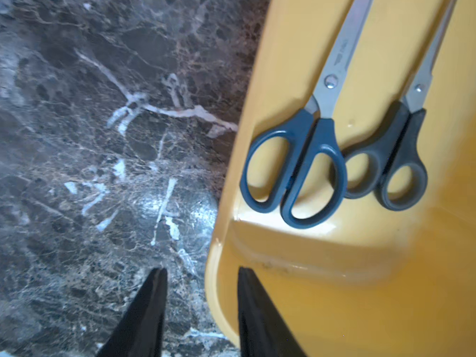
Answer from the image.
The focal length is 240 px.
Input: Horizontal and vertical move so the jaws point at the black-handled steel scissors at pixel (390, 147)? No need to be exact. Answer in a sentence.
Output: Jog 12cm to the right and 2cm up.
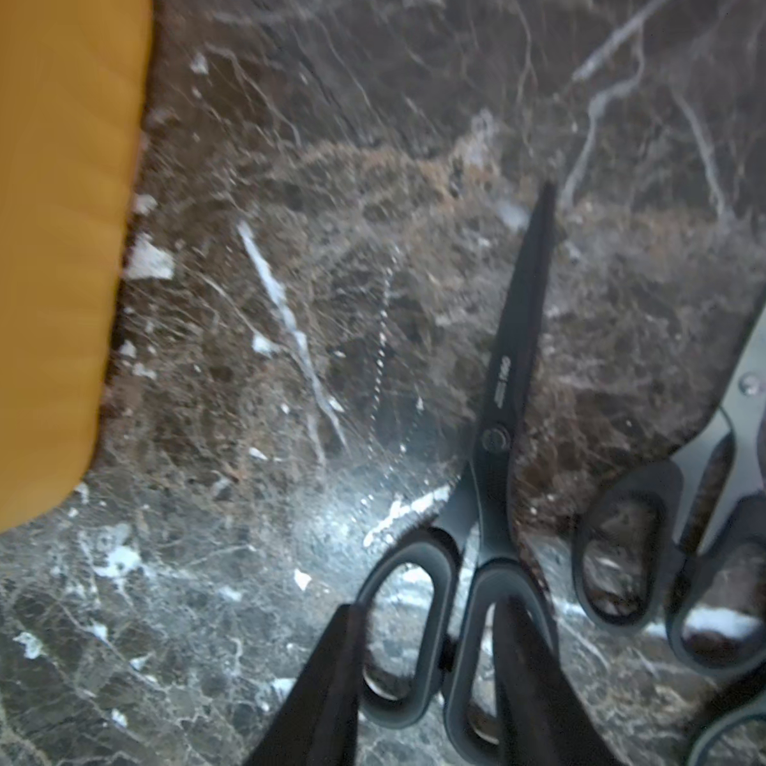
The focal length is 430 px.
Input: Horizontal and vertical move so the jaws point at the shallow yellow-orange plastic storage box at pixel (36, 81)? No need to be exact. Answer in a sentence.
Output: Jog 11cm to the left and 10cm up.
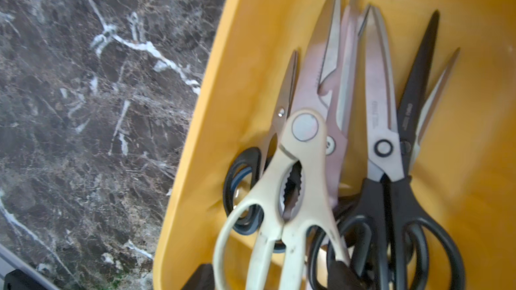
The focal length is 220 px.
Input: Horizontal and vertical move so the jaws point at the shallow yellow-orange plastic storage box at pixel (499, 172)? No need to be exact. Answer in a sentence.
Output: Jog 13cm to the right and 2cm up.
